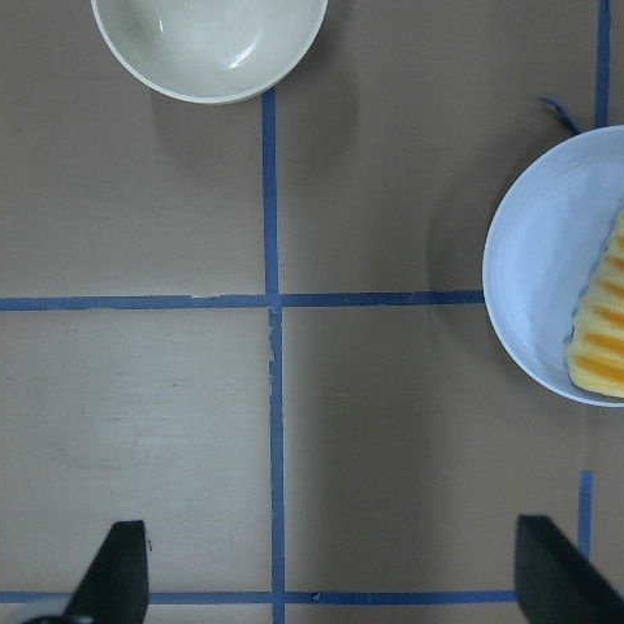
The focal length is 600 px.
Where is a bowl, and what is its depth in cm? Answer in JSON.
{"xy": [200, 51], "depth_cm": 43.8}
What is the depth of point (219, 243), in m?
0.46
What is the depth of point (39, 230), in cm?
46.3
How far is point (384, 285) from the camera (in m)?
0.46
